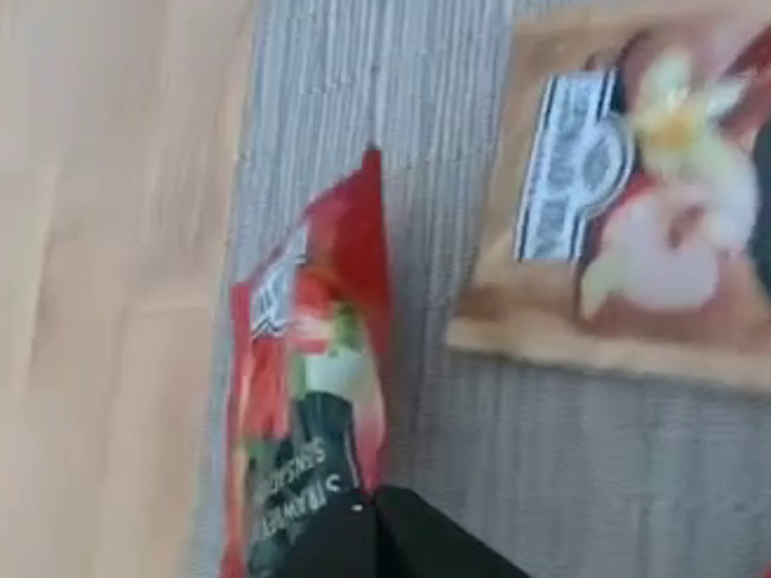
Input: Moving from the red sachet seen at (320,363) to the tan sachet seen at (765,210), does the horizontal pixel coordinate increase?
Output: yes
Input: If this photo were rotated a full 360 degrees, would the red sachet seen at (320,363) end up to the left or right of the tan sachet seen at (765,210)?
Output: left
